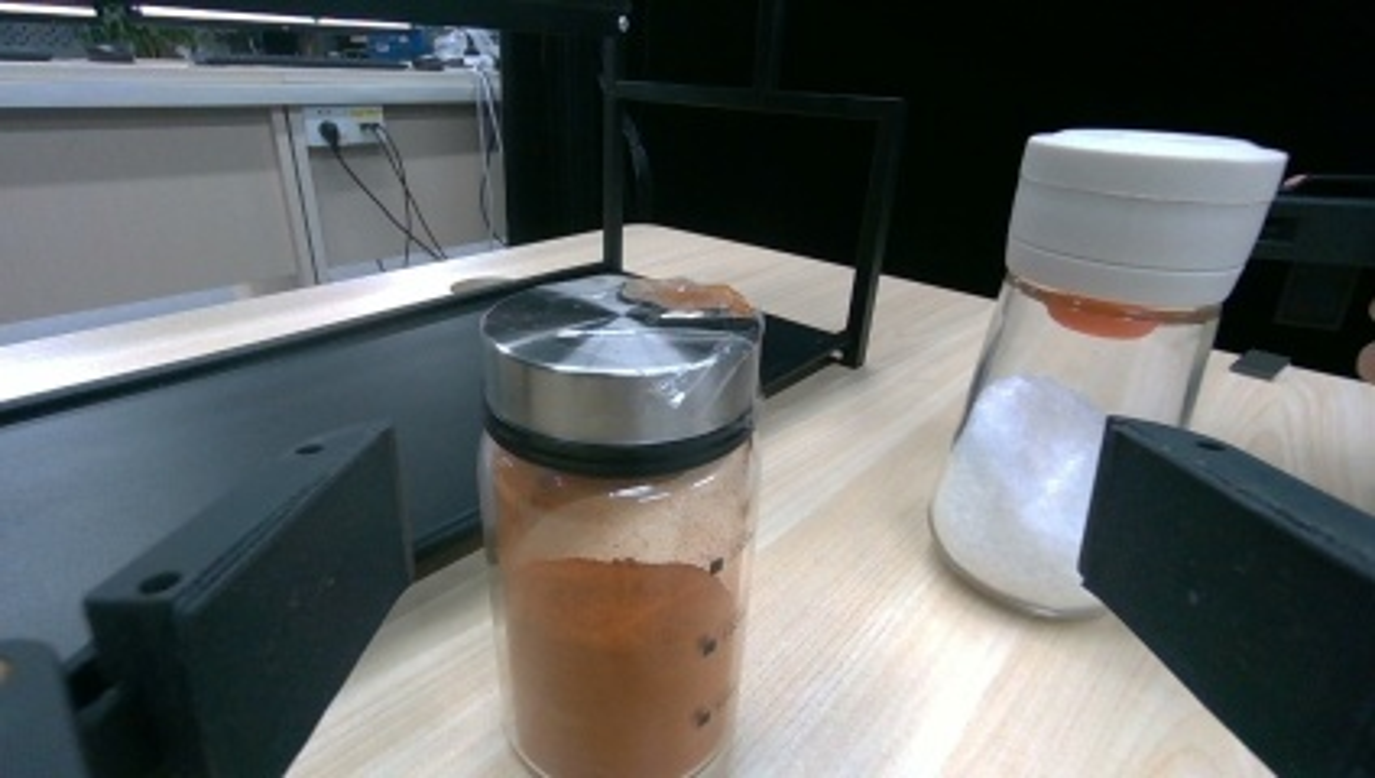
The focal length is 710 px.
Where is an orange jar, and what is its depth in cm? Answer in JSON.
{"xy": [621, 536], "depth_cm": 11.8}
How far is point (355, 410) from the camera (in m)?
0.296
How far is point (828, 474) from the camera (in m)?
0.271
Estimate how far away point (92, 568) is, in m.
0.202
